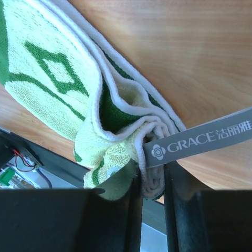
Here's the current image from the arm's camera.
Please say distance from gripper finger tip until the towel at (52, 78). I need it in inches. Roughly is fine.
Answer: Around 3 in
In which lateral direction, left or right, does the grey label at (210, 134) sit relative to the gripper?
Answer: Right
